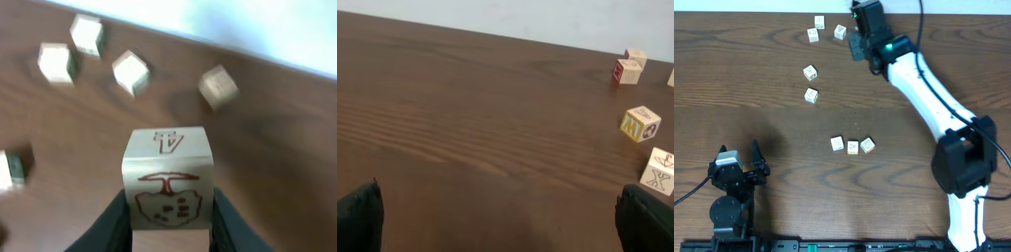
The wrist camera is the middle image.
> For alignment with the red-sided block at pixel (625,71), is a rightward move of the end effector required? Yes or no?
yes
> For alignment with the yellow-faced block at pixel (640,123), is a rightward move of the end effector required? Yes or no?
yes
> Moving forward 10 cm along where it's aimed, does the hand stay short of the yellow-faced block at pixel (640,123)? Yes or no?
yes
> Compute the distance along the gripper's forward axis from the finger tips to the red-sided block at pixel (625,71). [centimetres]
37.7 cm
